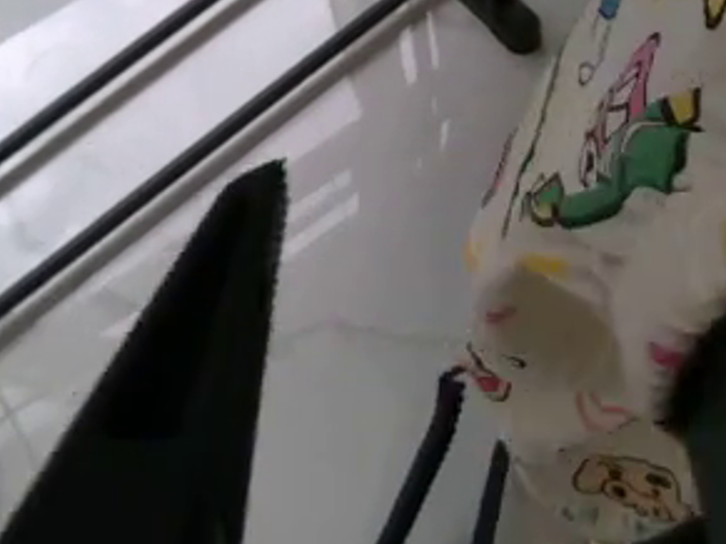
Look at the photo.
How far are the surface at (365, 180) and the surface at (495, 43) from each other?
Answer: 19.8 cm.
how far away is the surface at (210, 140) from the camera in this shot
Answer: 79.1 cm.
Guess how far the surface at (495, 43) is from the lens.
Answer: 81.3 cm.
